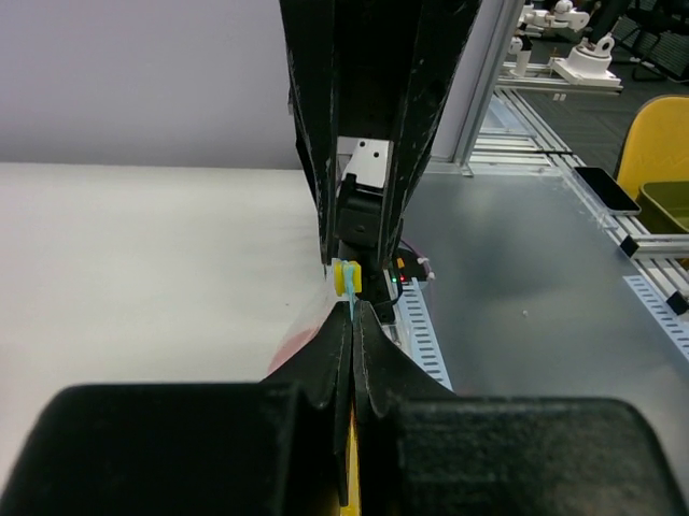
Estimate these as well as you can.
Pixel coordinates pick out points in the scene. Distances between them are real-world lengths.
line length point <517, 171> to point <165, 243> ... 684mm
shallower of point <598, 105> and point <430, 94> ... Point <430, 94>
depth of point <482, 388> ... 494mm
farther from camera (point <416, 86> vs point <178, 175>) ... Point <178, 175>
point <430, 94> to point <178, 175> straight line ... 648mm
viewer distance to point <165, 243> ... 602mm
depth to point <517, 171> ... 866mm
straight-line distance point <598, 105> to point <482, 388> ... 3942mm
